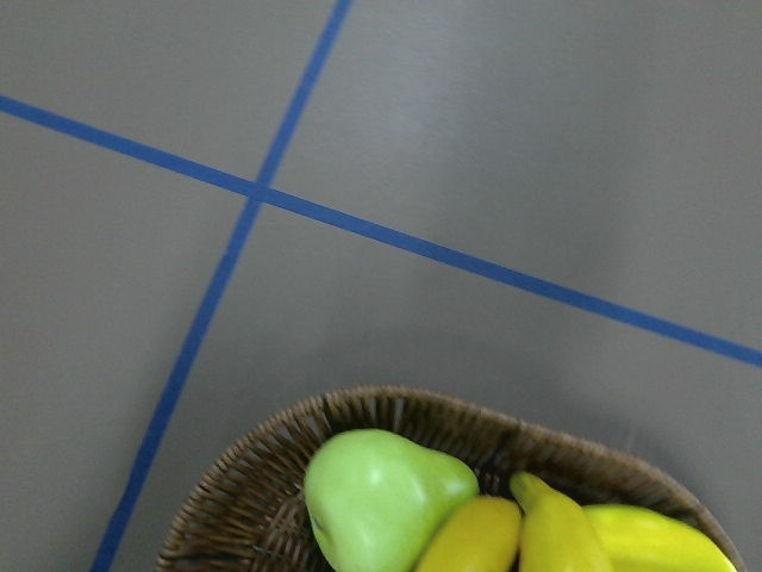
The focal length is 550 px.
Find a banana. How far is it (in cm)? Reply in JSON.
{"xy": [644, 541], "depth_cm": 24.8}
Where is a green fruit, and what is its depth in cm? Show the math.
Location: (382, 491)
Edges: (322, 446), (428, 541)
Apparent size = sqrt((428 - 322)**2 + (541 - 446)**2) = 142 px
Real size ~ 6.4 cm
Depth = focal length * real size / apparent size = 550 * 6.4 / 142 = 24.8 cm
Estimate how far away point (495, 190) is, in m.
0.362
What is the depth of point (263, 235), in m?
0.349
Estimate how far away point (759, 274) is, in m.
0.360
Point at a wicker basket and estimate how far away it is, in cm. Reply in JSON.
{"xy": [242, 521], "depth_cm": 29.1}
